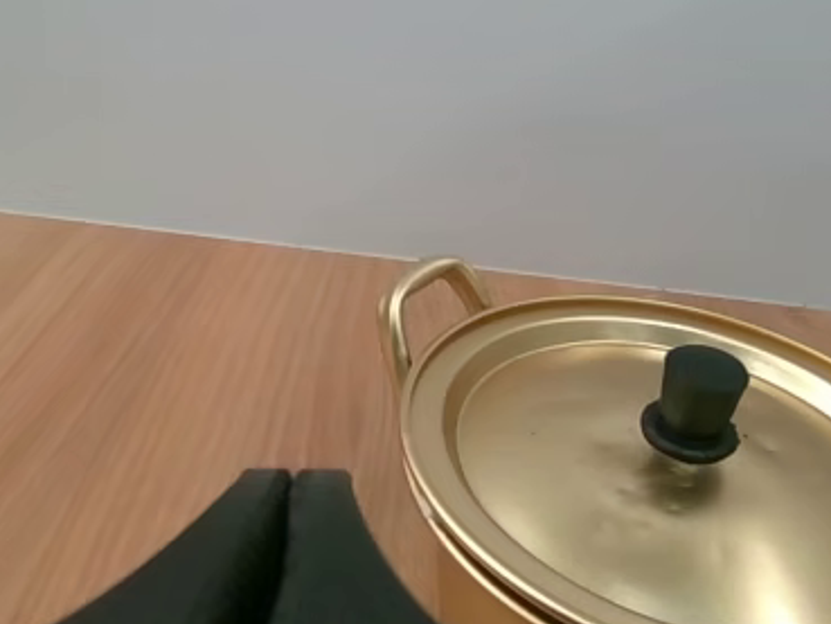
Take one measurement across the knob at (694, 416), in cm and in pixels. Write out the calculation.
Actual size ≈ 3.4 cm
Edges: (678, 457), (721, 349)
Size in the image = √((721 - 678)² + (457 - 349)²) = 116 px
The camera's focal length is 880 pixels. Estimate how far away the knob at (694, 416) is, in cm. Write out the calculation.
Distance = focal length · actual size / size in the image = 880 · 3.4 / 116 = 25.8 cm
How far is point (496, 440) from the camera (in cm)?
25.9
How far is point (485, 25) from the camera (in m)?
0.438
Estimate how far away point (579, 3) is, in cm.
42.9
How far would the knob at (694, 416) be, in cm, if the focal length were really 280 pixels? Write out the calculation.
Distance = focal length · actual size / size in the image = 280 · 3.4 / 116 = 8.2 cm
